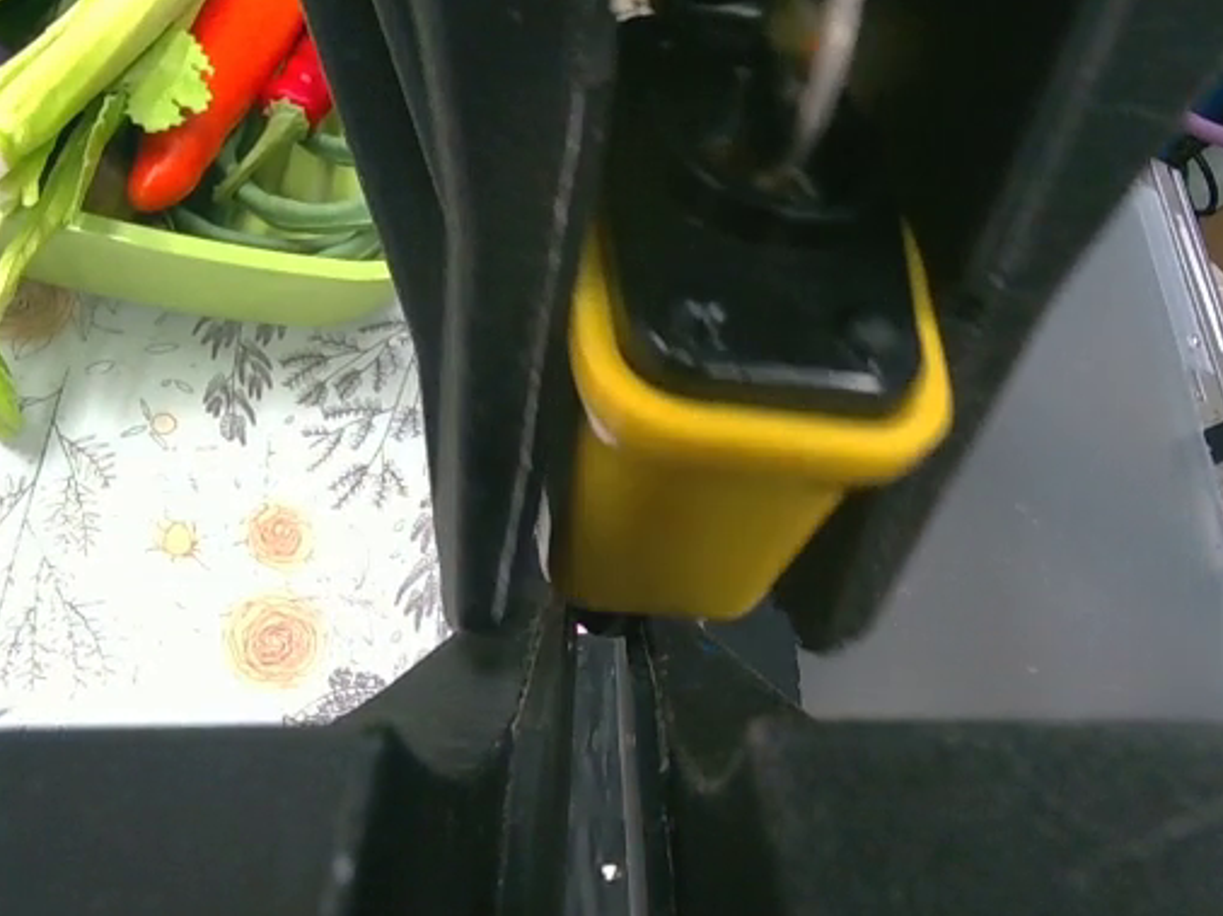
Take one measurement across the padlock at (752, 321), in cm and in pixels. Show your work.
True size ≈ 2.8 cm
Edges: (574, 309), (938, 335)
Apparent size = √((938 − 574)² + (335 − 309)²) = 365 px
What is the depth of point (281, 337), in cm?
41.4
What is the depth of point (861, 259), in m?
0.073
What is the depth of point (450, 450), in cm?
7.7
